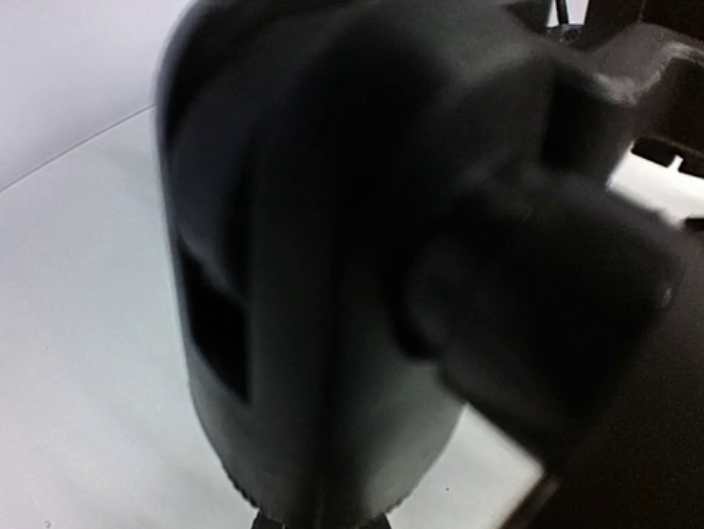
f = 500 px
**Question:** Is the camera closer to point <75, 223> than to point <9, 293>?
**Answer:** no

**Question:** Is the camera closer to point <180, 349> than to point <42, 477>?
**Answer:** no

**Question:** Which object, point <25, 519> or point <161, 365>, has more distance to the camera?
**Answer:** point <161, 365>

